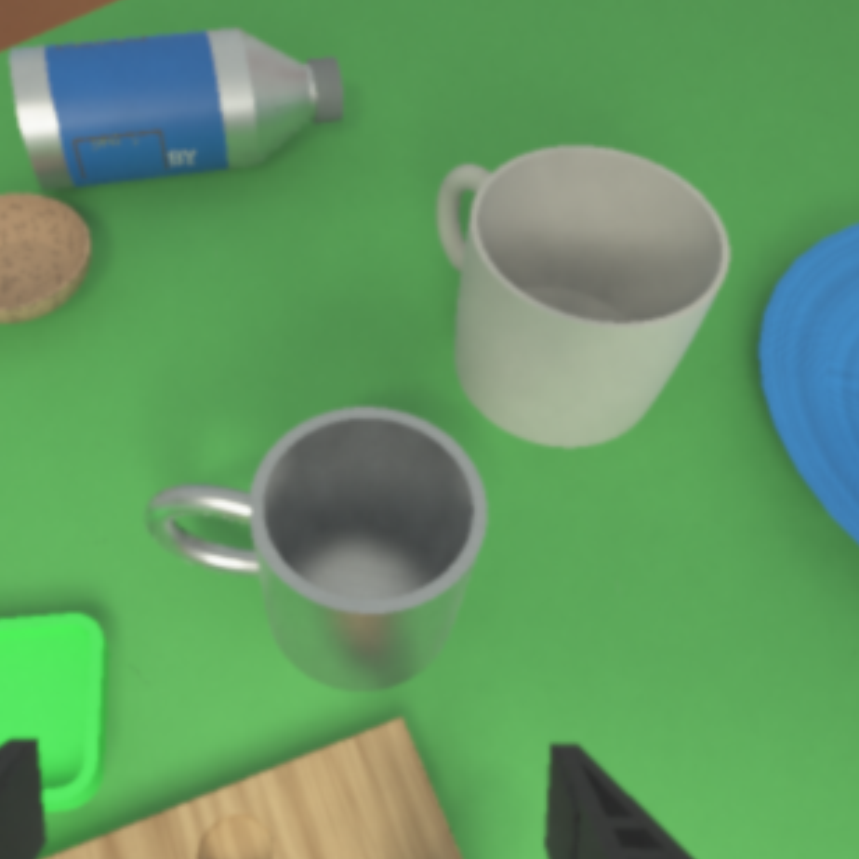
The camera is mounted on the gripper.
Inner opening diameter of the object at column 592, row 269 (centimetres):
9.2 cm
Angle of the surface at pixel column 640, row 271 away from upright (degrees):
3 degrees
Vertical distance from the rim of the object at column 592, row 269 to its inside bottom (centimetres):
7.5 cm
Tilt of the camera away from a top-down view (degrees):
36 degrees
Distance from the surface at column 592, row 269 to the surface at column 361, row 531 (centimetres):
16.6 cm
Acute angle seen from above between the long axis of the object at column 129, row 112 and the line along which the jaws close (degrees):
14 degrees
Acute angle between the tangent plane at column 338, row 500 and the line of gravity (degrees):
1 degree
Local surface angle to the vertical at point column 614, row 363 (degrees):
1 degree
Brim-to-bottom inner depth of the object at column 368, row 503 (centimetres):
6.8 cm
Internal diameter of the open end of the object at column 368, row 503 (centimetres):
6.5 cm
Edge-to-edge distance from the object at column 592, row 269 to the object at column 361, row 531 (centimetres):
6.0 cm
